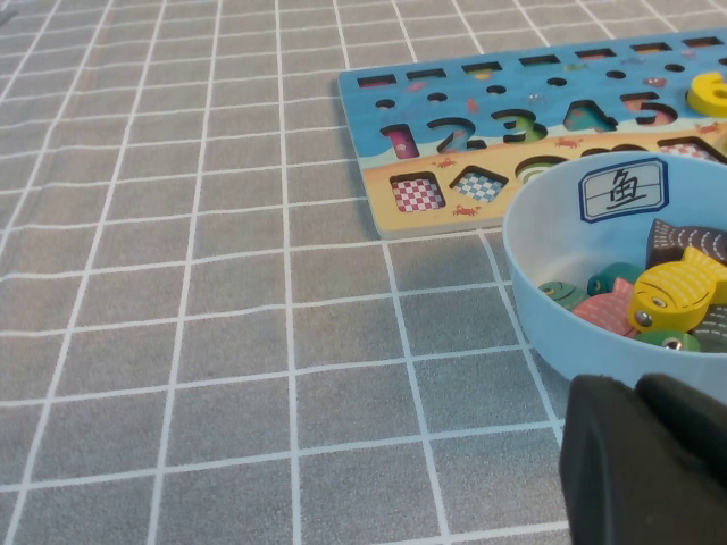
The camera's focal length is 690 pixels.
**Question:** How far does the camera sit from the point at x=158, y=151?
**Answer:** 18.5 inches

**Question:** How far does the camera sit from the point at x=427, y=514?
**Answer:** 9.9 inches

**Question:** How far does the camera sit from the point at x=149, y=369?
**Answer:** 12.5 inches

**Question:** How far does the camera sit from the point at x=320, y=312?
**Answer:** 13.2 inches

